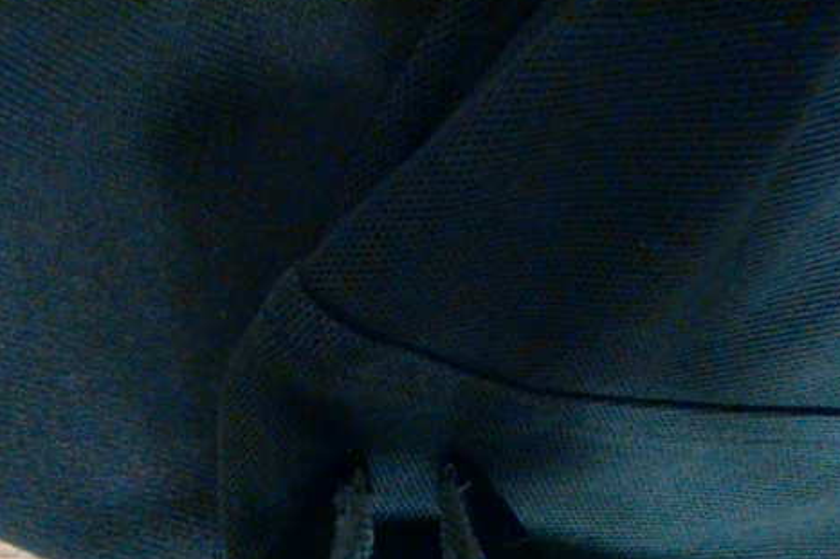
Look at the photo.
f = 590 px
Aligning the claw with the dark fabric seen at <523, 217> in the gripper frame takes 1.9 cm to the right and 4.2 cm up.
